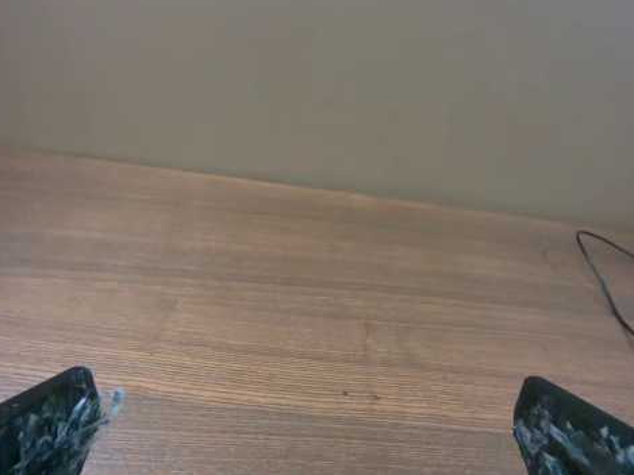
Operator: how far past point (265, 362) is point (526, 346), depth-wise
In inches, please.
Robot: 2.6 inches
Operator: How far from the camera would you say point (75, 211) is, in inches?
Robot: 18.8 inches
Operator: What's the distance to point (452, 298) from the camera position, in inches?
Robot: 17.4 inches
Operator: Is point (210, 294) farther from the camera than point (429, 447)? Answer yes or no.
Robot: Yes
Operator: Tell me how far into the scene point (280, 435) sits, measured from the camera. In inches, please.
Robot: 11.1 inches
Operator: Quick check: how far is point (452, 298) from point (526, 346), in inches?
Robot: 3.1 inches
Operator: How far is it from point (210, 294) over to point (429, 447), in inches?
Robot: 8.5 inches
